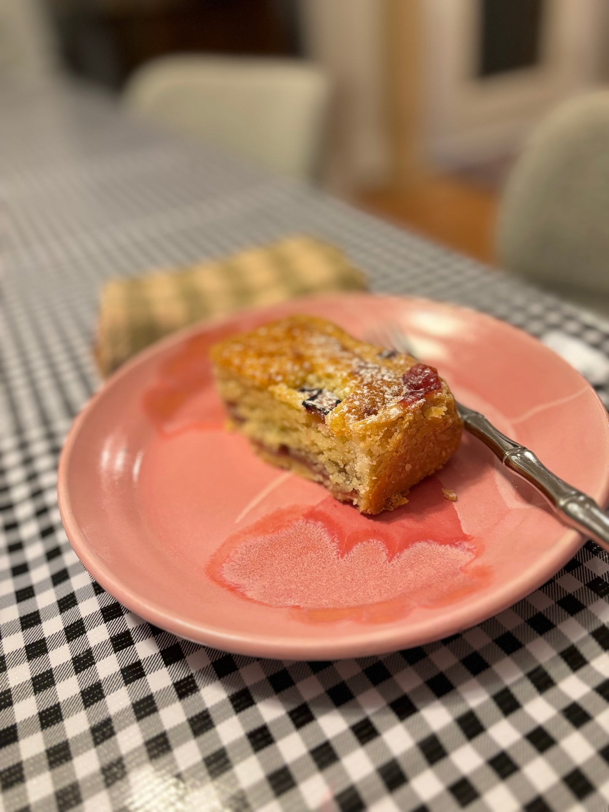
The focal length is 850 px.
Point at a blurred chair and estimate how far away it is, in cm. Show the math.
Pixel: (240, 105)
Edge pixels: (131, 79), (324, 127)
Apparent span = √((324 - 131)² + (127 - 79)²) = 199 px
Actual span ≈ 43.0 cm
Depth = focal length × actual span / apparent span = 850 × 43.0 / 199 = 183.7 cm
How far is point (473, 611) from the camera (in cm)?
55.8
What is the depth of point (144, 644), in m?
0.635
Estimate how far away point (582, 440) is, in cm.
65.1
